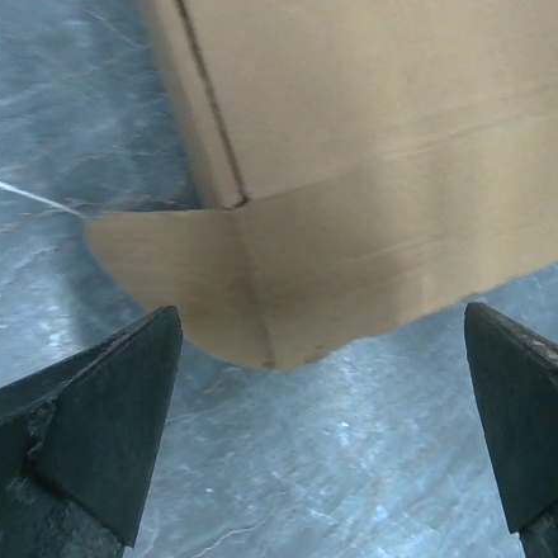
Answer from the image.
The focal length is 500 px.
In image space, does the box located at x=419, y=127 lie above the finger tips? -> yes
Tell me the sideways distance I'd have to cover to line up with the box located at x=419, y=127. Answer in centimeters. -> right: 3.0 cm
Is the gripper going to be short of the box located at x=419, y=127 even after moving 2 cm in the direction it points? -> yes
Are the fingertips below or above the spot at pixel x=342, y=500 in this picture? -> above
